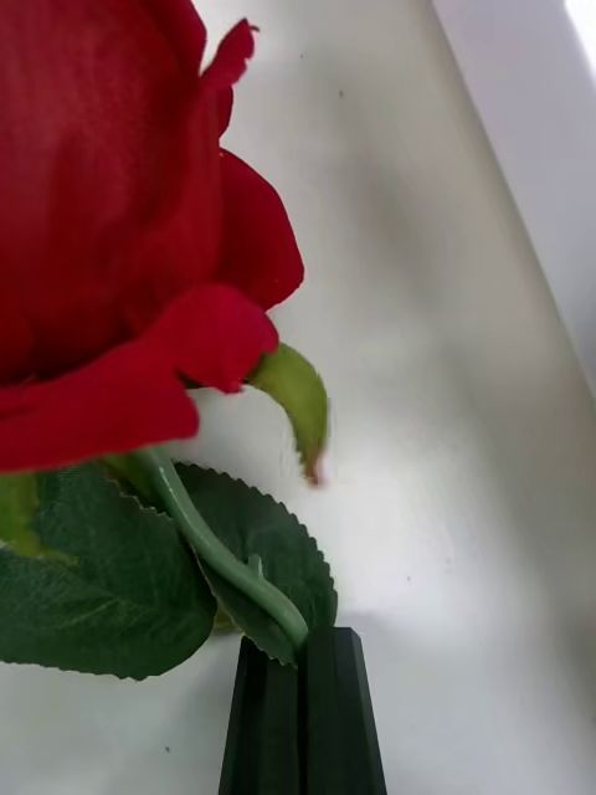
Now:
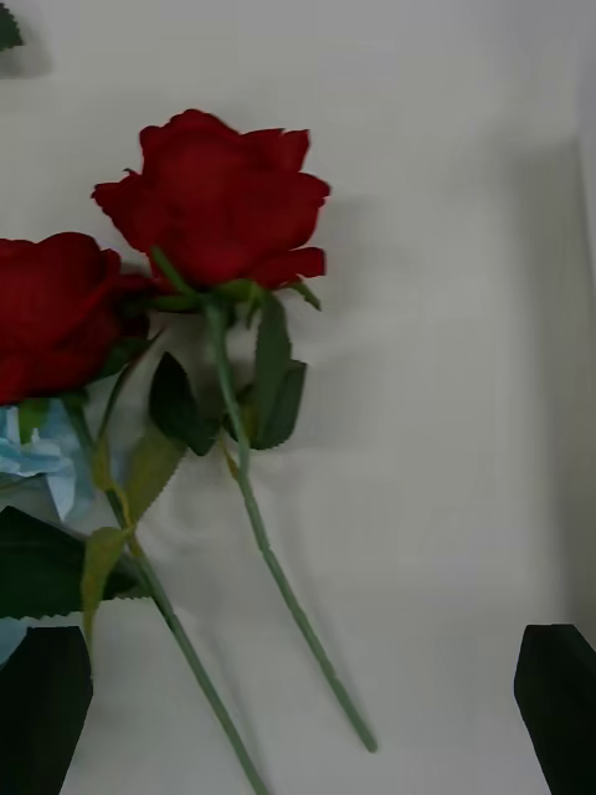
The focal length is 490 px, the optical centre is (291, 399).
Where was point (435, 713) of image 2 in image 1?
out of view
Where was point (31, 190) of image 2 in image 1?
out of view
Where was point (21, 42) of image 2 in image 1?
out of view
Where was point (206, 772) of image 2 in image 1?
out of view
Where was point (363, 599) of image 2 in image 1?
out of view
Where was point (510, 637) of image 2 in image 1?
out of view
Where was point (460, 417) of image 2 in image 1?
[245, 458]
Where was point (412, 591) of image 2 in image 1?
out of view
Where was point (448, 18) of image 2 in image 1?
out of view
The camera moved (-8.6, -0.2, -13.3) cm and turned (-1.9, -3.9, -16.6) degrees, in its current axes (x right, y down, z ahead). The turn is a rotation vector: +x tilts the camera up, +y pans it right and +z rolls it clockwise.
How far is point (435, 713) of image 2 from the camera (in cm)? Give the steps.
Match in image 1: out of view, so can't triangulate
Depth ≈ 25.2 cm
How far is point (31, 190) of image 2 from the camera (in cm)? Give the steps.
Match in image 1: out of view, so can't triangulate
Depth ≈ 23.3 cm
